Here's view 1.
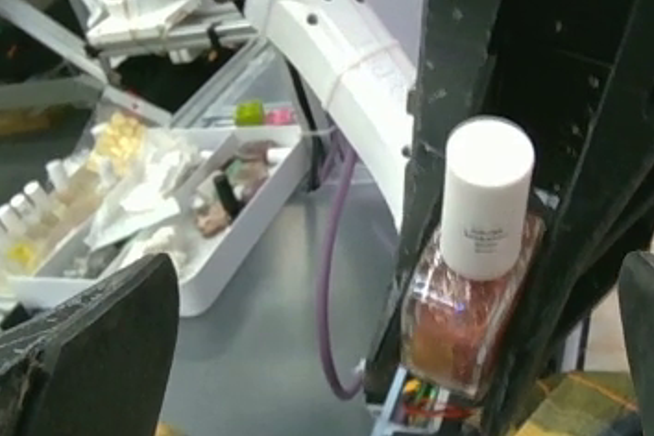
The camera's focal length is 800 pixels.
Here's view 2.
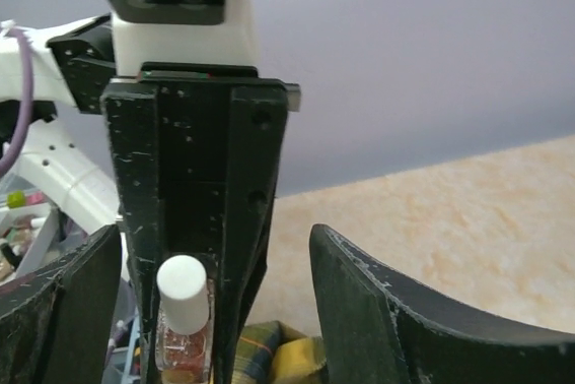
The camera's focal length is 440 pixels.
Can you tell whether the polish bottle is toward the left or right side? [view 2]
left
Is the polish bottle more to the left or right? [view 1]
right
